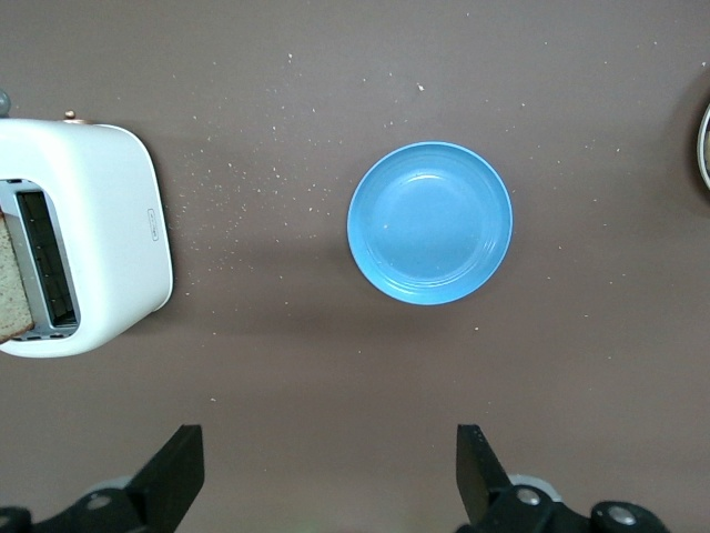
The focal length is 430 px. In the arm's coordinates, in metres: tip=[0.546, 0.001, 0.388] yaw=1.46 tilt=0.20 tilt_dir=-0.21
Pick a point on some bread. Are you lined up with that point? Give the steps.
Bread: pixel (16, 317)
Going straight down, the gripper lands at: (355, 235)
Error right in the image ≈ -0.305 m
Error up in the image ≈ -0.037 m
Image right, in the arm's axes = (cos(yaw), sin(yaw)) = (cos(1.46), sin(1.46)) = (0.111, 0.994)
Image up, in the arm's axes = (-sin(yaw), cos(yaw)) = (-0.994, 0.111)
Move = error right × image right + error up × image up = -0.305 × (0.111, 0.994) + (-0.037) × (-0.994, 0.111) = (0.003, -0.307) m
New position = tip + move = (0.546, 0.001) + (0.003, -0.307) = (0.549, -0.306) m
Length of the move = √(0.003² + (-0.307)²) = 0.307 m
Lined up (within 0.02 m)? 0.307 ≥ 0.02, so no
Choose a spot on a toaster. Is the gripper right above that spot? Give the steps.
Toaster: pixel (80, 197)
Going straight down, the gripper lands at: (355, 235)
Error right in the image ≈ -0.242 m
Error up in the image ≈ 0.067 m
Image right, in the arm's axes = (cos(yaw), sin(yaw)) = (cos(1.46), sin(1.46)) = (0.111, 0.994)
Image up, in the arm's axes = (-sin(yaw), cos(yaw)) = (-0.994, 0.111)
Move = error right × image right + error up × image up = -0.242 × (0.111, 0.994) + 0.067 × (-0.994, 0.111) = (-0.093, -0.233) m
New position = tip + move = (0.546, 0.001) + (-0.093, -0.233) = (0.453, -0.232) m
Length of the move = √((-0.093)² + (-0.233)²) = 0.251 m
Lined up (within 0.02 m)? 0.251 ≥ 0.02, so no
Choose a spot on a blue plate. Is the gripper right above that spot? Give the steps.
Blue plate: pixel (429, 217)
Going straight down, the gripper lands at: (355, 235)
Error right in the image ≈ 0.091 m
Error up in the image ≈ 0.019 m
Image right, in the arm's axes = (cos(yaw), sin(yaw)) = (cos(1.46), sin(1.46)) = (0.111, 0.994)
Image up, in the arm's axes = (-sin(yaw), cos(yaw)) = (-0.994, 0.111)
Move = error right × image right + error up × image up = 0.091 × (0.111, 0.994) + 0.019 × (-0.994, 0.111) = (-0.009, 0.093) m
New position = tip + move = (0.546, 0.001) + (-0.009, 0.093) = (0.537, 0.094) m
Length of the move = √((-0.009)² + 0.093²) = 0.093 m
Lined up (within 0.02 m)? 0.093 ≥ 0.02, so no
